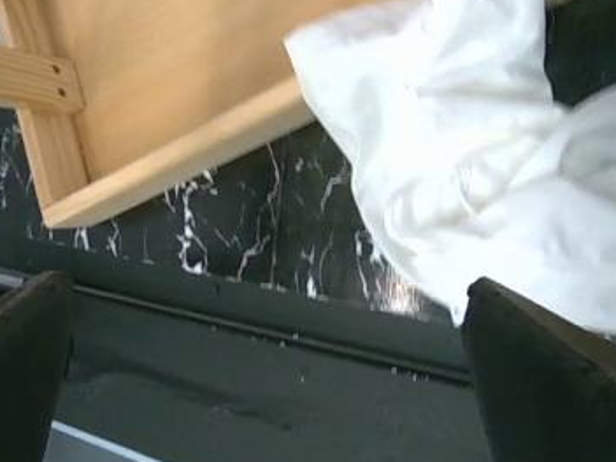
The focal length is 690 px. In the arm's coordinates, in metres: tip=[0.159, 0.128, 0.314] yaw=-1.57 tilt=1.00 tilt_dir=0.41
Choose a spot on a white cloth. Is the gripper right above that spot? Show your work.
White cloth: at (495, 181)
Going straight down, the gripper lands at: (524, 246)
Error right in the picture ≈ -0.017 m
Error up in the picture ≈ 0.036 m
Picture right, in the arm's axes = (cos(yaw), sin(yaw)) = (cos(-1.57), sin(-1.57)) = (0.001, -1.000)
Picture up, in the arm's axes = (-sin(yaw), cos(yaw)) = (1.000, 0.001)
Move = error right · picture right + error up · picture up = -0.017 · (0.001, -1.000) + 0.036 · (1.000, 0.001) = (0.036, 0.017) m
Goal = tip + move = (0.159, 0.128) + (0.036, 0.017) = (0.195, 0.145) m
Distance to move = √(0.036² + 0.017²) = 0.040 m
Lined up (within 0.02 m)? 0.040 ≥ 0.02, so no
